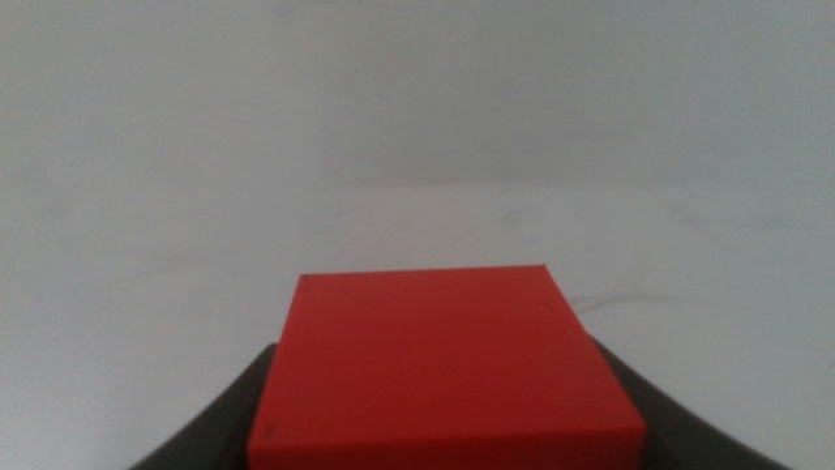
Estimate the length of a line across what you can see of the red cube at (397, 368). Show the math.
Physical size: about 5.6 cm
Edge pixels: (270, 368), (608, 368)
Size in the image = 608 - 270 = 338 px
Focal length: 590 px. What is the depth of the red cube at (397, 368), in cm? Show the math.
Depth = focal length * physical size / size in the image = 590 * 5.6 / 338 = 9.8 cm
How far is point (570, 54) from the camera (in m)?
0.166
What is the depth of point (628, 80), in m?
0.170
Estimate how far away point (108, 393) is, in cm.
17.9
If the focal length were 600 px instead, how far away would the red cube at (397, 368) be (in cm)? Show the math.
Depth = focal length * physical size / size in the image = 600 * 5.6 / 338 = 9.9 cm
